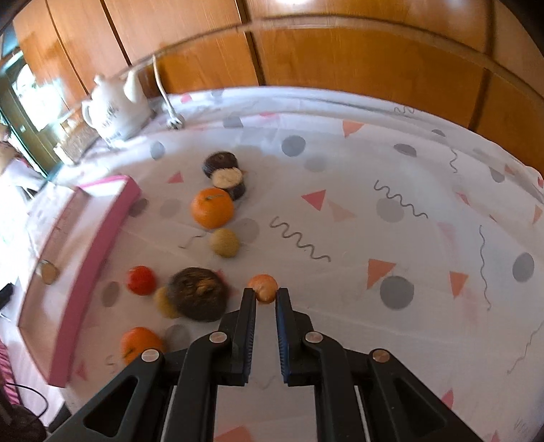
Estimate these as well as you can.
- which is nearer, the pink-edged tray seen at (101, 233) or the small yellowish fruit seen at (164, 303)
= small yellowish fruit
- If I drew a straight line from the small yellowish fruit seen at (164, 303) to the pink-edged tray seen at (101, 233), how long would it be? Measure in millimeters. Number only.
= 141
- If I'm looking through this camera, how far away is the dark brown round fruit seen at (198, 298)? Measure in millimeters. Number only.
= 150
- Range to the orange seen at (139, 344)? Measure in millimeters. Number only.
= 125
- Compute the depth of the patterned tablecloth seen at (395, 208) in camera coordinates. Measure in millimeters. Number only.
= 203
- The small carrot seen at (263, 287) — depth? Measure in millimeters. Number only.
= 127
